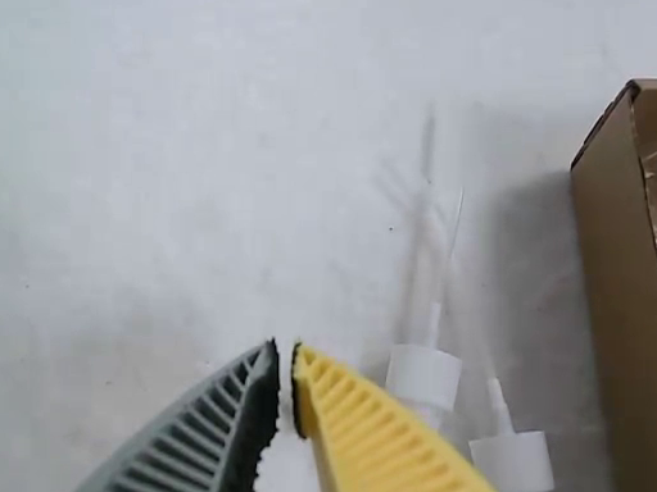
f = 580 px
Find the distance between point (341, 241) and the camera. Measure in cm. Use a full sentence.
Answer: Relative to the camera, point (341, 241) sits at a depth of 21.0 cm.
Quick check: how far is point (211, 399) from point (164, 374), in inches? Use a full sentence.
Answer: The vector from point (211, 399) to point (164, 374) has a length of 3.4 in.
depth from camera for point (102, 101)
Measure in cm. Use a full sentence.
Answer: Point (102, 101) lies at roughly 23.1 cm from the camera.
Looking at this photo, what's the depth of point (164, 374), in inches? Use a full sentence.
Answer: In this image, the depth of point (164, 374) is roughly 7.4 in.
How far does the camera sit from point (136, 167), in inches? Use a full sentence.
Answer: The range from the camera to point (136, 167) is 8.7 in.
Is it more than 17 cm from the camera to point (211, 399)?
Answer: No
